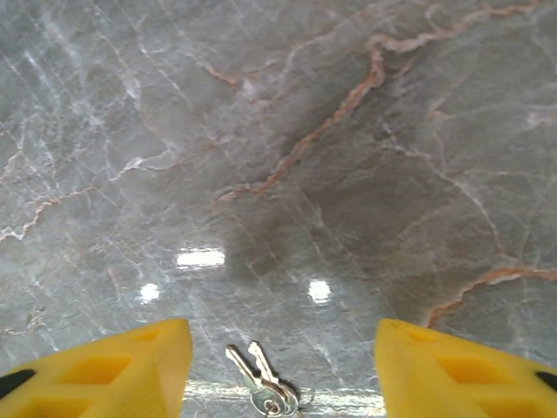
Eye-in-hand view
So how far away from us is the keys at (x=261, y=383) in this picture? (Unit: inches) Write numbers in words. five inches
